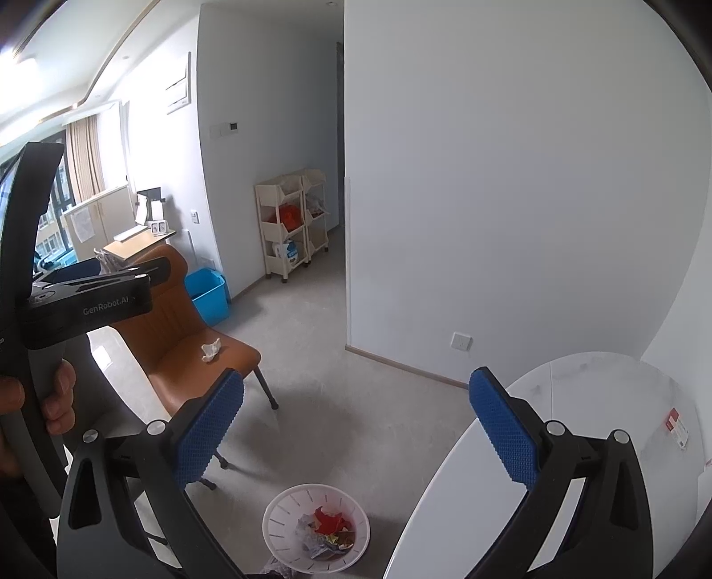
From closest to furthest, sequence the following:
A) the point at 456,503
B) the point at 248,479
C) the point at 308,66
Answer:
the point at 456,503 < the point at 248,479 < the point at 308,66

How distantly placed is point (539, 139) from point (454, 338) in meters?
0.950

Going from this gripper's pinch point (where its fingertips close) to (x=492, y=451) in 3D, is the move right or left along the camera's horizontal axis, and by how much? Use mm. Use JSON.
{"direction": "right", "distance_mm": 261}

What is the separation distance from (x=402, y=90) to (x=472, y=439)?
1.067 meters

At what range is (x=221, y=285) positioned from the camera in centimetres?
172.6

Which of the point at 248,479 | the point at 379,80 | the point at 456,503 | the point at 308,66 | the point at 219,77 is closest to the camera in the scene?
the point at 456,503

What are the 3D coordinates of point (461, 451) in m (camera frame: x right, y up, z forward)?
(0.197, -0.300, 0.419)

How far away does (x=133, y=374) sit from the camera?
1354 mm

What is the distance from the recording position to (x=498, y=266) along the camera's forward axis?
96.2 centimetres

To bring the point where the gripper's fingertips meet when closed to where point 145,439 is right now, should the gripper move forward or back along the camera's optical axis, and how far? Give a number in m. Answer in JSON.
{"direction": "back", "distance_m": 0.074}

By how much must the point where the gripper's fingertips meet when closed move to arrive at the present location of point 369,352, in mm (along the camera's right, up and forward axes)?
(80, -320, 1440)

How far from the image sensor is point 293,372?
150.0cm

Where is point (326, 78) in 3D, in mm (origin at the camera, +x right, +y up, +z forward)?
(-305, 2257, 2240)

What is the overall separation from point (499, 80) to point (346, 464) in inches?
63.81

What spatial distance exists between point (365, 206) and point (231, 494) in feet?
4.602

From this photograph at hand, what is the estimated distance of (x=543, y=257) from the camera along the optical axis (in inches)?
33.41

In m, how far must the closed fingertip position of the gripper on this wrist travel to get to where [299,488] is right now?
0.624

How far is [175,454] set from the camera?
0.057 metres

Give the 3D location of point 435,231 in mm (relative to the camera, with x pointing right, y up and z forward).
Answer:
(313, 231, 1020)

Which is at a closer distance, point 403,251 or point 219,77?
point 403,251

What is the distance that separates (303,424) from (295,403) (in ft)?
0.445

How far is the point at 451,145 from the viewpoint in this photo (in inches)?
32.32

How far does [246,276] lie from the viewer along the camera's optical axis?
212.0 centimetres

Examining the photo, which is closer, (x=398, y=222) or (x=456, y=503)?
(x=456, y=503)

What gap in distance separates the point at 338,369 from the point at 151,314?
1040 mm

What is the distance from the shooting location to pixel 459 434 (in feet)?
3.754

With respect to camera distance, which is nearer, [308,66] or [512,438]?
[512,438]
